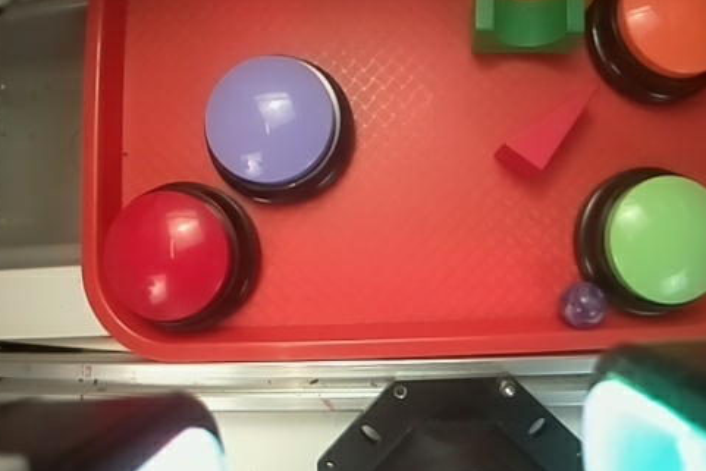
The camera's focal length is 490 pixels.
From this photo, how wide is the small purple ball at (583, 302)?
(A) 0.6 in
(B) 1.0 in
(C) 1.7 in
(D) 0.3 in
(B)
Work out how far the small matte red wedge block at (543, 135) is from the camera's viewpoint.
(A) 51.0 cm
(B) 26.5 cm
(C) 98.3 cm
(B)
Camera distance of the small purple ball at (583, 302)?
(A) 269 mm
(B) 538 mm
(A)
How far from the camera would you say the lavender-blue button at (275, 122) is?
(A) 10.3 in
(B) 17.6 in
(A)
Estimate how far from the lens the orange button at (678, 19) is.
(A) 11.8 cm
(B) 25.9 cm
(B)
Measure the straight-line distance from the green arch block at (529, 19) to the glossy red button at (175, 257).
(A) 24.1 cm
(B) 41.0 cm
(A)
